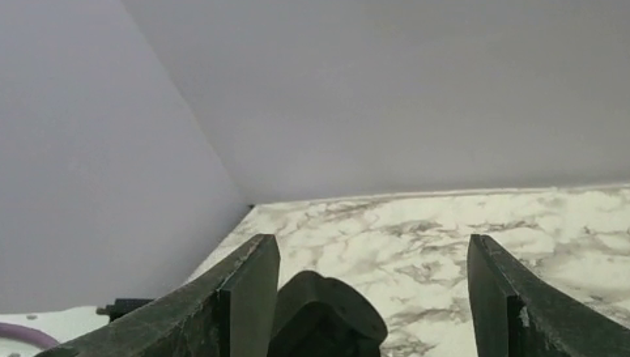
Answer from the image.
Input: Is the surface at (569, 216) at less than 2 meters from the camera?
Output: yes
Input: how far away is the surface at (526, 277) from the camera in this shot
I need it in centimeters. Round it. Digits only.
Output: 10
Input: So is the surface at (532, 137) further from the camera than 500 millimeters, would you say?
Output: yes
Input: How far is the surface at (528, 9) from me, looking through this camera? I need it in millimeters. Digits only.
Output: 638
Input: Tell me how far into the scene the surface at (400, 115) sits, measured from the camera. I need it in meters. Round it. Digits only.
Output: 0.84
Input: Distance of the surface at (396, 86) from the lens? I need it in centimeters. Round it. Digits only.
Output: 81
